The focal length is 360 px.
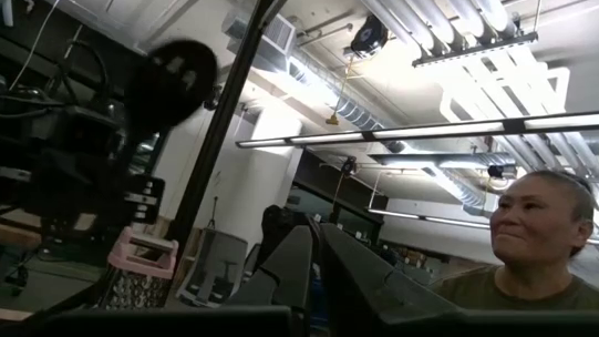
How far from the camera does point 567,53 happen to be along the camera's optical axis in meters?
2.61

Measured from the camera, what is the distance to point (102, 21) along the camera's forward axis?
15.014 ft

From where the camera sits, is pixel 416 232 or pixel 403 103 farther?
pixel 416 232

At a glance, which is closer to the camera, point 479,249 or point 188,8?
point 188,8

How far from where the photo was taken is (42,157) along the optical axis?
1.093 feet

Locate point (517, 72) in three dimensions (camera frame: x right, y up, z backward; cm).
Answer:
(138.9, 60.9, -234.5)

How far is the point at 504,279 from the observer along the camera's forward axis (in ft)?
2.44

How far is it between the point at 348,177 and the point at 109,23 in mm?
3981

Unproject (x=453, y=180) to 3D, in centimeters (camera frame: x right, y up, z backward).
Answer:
(198.2, -15.5, -469.7)

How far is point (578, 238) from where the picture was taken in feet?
2.23

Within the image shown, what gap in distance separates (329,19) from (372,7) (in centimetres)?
109.0

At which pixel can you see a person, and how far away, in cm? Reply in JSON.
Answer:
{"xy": [533, 248], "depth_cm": 69.0}

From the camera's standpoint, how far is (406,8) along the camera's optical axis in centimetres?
217.8

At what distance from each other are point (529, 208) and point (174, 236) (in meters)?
0.73

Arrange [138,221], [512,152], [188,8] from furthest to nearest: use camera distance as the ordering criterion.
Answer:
[188,8]
[512,152]
[138,221]

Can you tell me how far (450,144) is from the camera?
390.0 cm

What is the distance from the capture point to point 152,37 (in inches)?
178.94

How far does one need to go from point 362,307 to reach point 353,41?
3209mm
